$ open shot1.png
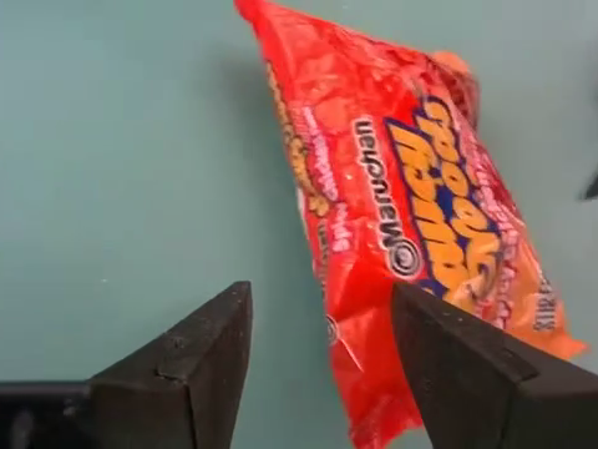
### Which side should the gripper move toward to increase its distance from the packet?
left

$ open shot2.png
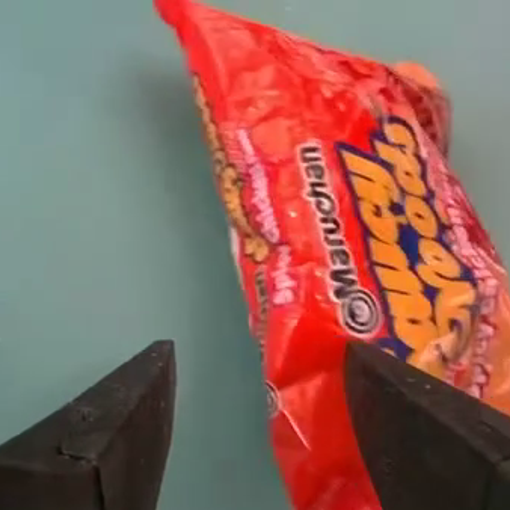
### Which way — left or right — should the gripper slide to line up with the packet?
right

